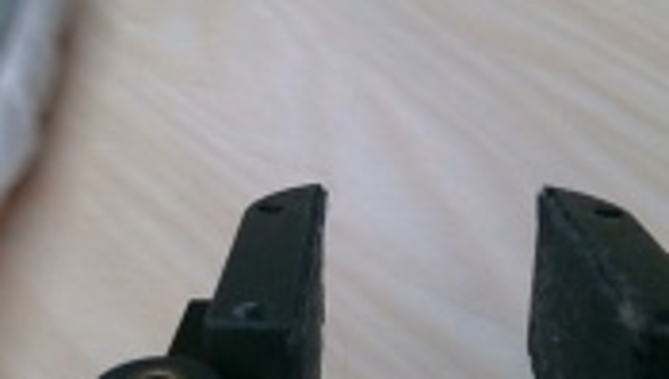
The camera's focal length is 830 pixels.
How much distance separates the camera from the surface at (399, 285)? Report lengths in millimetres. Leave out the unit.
189
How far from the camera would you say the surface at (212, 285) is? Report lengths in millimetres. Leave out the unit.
192
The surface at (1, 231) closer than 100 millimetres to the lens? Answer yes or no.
no
